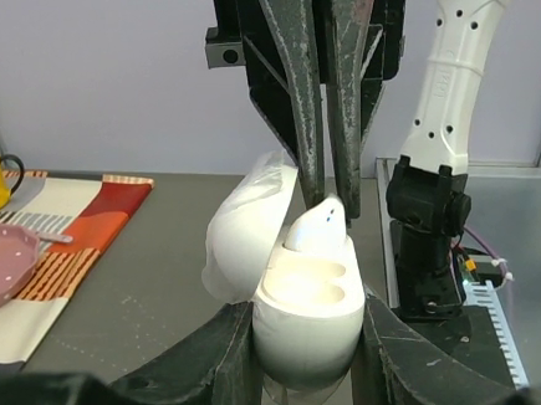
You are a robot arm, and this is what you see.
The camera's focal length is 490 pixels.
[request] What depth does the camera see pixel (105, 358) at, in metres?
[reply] 0.512 m.
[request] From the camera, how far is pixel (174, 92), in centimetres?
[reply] 86.0 cm.
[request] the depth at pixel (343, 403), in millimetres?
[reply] 447 mm.
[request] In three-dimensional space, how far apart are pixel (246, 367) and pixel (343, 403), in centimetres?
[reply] 39.5 cm.
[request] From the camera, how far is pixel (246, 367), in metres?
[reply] 0.094 m.
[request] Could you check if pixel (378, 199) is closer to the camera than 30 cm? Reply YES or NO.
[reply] NO.
